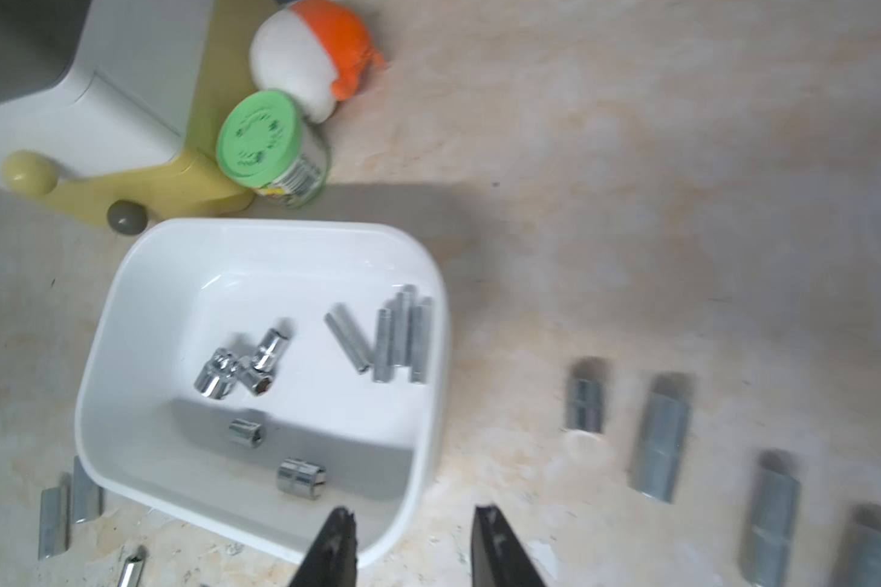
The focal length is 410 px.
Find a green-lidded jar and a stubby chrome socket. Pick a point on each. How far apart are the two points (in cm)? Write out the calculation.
Green-lidded jar: pixel (273, 153), depth ≈ 28.5 cm
Stubby chrome socket: pixel (216, 378), depth ≈ 30.2 cm
Offset in the image plane ≈ 15.7 cm
Depth offset = 30.2 − 28.5 = 1.7 cm
Total distance = √(offset in the image plane² + depth offset²) = √(15.7² + 1.7²) = 15.8 cm
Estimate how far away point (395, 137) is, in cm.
31.7
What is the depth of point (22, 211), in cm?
47.7
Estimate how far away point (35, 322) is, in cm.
41.7
